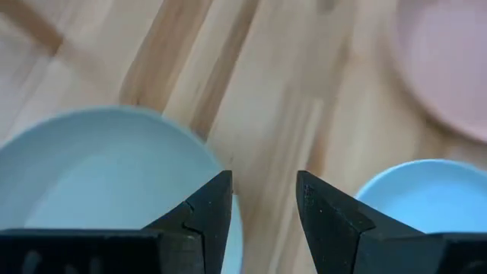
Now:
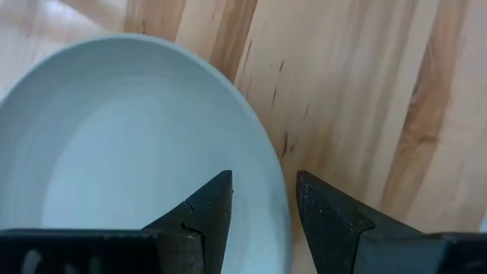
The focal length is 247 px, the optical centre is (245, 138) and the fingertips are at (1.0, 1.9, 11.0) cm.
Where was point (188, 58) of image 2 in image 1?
[171, 127]
